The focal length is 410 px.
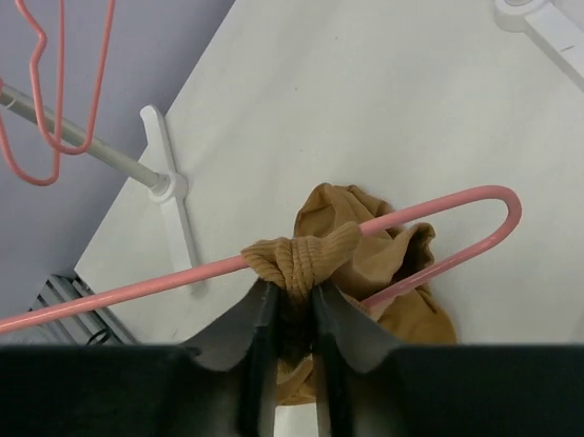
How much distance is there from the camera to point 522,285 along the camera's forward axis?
37.0cm

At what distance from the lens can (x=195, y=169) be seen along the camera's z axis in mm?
653

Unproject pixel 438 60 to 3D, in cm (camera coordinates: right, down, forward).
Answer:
(17.8, -19.2, 49.8)

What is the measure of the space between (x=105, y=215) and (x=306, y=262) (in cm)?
74.5

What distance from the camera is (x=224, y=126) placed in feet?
2.15

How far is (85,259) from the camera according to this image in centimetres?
71.7

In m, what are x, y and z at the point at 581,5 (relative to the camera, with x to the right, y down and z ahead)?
(0.309, -0.227, 0.432)

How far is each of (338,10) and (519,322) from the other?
497 millimetres

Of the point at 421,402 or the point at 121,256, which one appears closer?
the point at 421,402

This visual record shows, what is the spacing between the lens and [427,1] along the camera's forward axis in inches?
21.22

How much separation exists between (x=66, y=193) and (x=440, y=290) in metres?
0.63

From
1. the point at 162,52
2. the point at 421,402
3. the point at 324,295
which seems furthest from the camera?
the point at 162,52

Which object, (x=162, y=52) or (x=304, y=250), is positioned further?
(x=162, y=52)

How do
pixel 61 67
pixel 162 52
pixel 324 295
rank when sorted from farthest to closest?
pixel 162 52 > pixel 61 67 > pixel 324 295

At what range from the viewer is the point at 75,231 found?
75.2 cm

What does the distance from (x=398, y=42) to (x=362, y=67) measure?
56 mm

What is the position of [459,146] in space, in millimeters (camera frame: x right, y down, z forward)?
(182, -78, 447)

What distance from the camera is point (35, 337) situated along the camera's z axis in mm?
709

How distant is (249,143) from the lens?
0.61 m

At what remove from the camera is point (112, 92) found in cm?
70.5

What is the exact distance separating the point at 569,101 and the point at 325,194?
0.872 ft

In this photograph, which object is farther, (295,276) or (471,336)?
(471,336)

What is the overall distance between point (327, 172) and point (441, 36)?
0.722 ft
